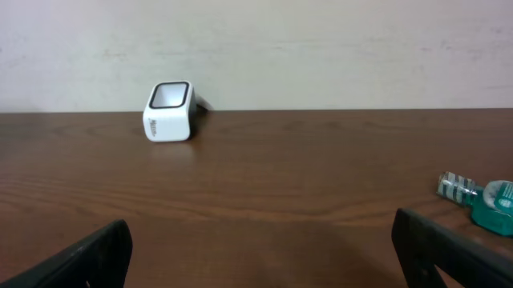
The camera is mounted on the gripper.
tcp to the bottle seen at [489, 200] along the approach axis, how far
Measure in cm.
16.3 cm.

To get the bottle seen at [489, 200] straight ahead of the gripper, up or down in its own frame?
Down.

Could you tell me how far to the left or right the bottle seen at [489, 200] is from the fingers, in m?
Right: 0.259 m.

